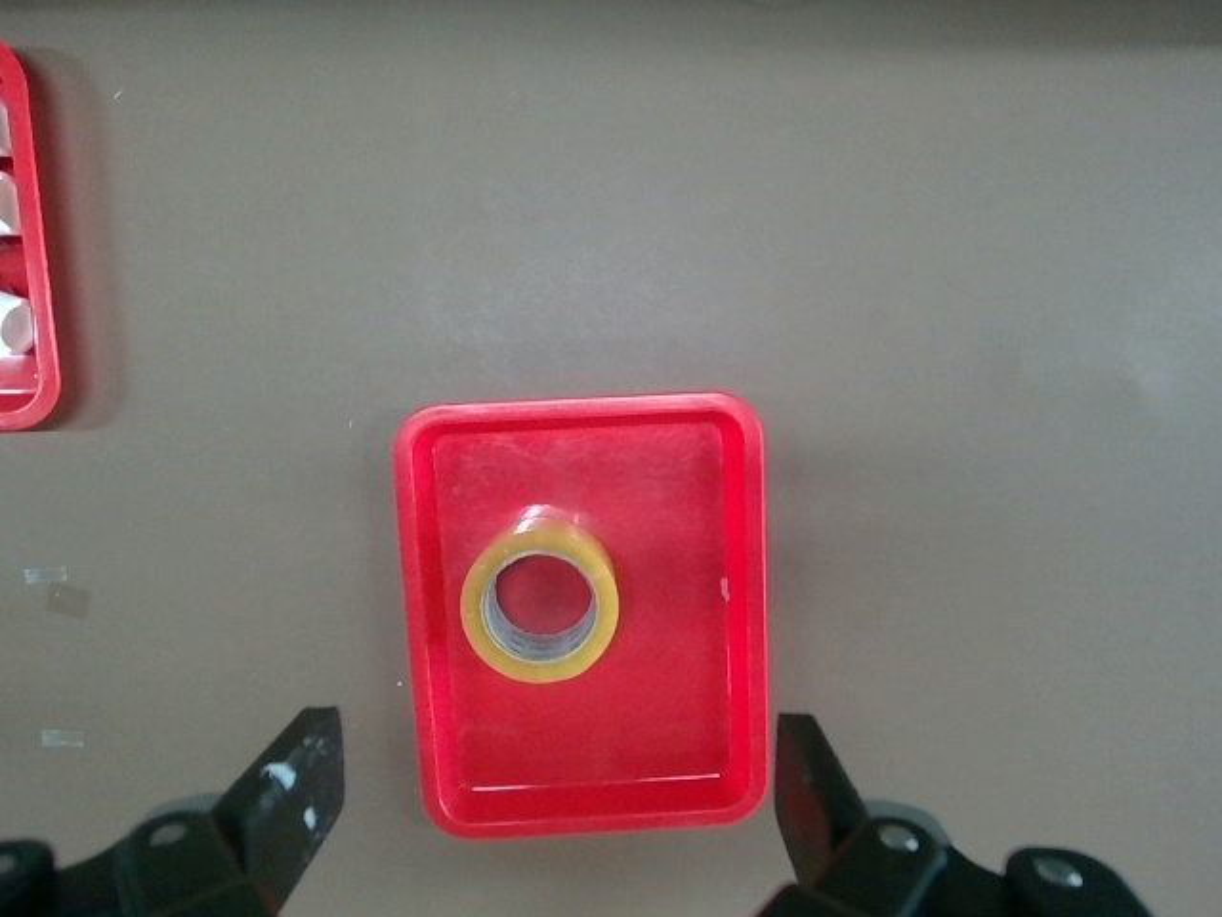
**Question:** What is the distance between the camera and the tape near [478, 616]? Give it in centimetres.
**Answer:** 51.6 cm.

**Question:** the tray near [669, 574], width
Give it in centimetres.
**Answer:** 27.0 cm.

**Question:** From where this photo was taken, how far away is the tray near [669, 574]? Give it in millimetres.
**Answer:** 573 mm.

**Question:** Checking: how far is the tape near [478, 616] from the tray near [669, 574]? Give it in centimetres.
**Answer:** 15.0 cm.

